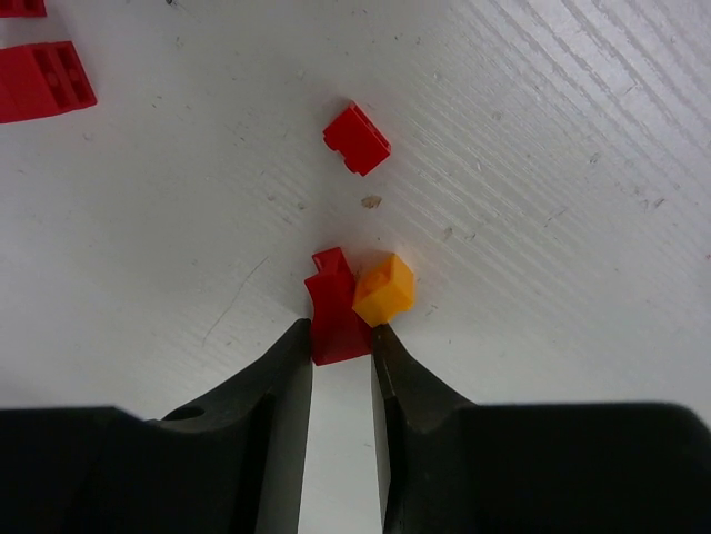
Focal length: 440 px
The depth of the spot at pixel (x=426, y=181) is 12 centimetres.
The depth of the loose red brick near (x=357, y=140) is 11 centimetres.
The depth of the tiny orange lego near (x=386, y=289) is 13 centimetres.
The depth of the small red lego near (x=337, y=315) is 14 centimetres.
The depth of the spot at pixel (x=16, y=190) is 14 centimetres.
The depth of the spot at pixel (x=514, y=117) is 11 centimetres.
